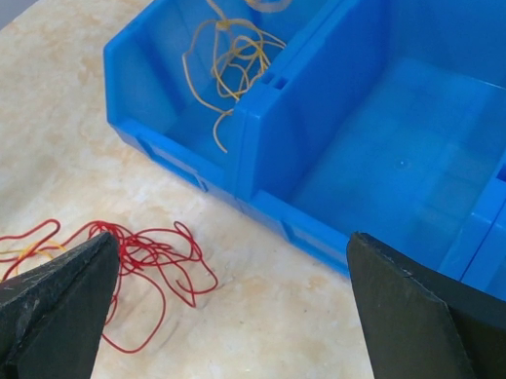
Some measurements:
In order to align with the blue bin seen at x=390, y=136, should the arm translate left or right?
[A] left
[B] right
[B] right
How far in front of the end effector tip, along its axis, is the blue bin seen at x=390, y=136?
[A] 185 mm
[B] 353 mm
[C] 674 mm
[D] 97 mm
[A] 185 mm
